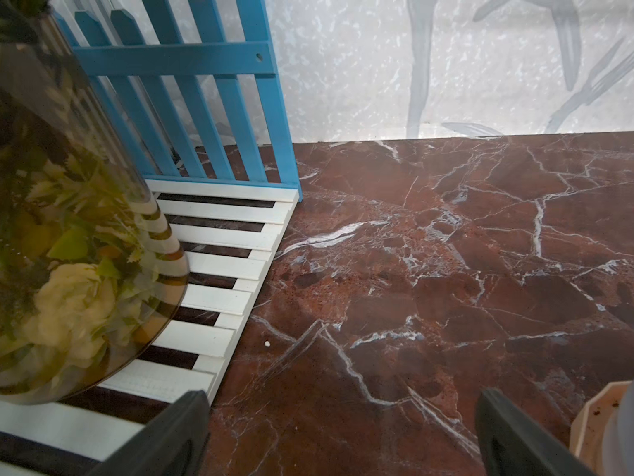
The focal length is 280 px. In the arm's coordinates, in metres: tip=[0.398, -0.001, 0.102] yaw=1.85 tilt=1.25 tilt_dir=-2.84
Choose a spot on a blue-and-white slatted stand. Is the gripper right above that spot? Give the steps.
Blue-and-white slatted stand: at (85, 433)
Going straight down, the gripper lands at: (349, 461)
Offset right in the image ≈ -0.155 m
Offset up in the image ≈ 0.010 m
Image right, in the arm's axes = (cos(yaw), sin(yaw)) = (cos(1.85), sin(1.85)) = (-0.276, 0.961)
Image up, in the arm's axes = (-sin(yaw), cos(yaw)) = (-0.961, -0.276)
Move = offset right × image right + offset up × image up = -0.155 × (-0.276, 0.961) + 0.010 × (-0.961, -0.276) = (0.033, -0.152) m
Goal = tip + move = (0.398, -0.001) + (0.033, -0.152) = (0.431, -0.153) m
Distance to move = √(0.033² + (-0.152)²) = 0.156 m
Lined up (within 0.02 m)? 0.156 ≥ 0.02, so no
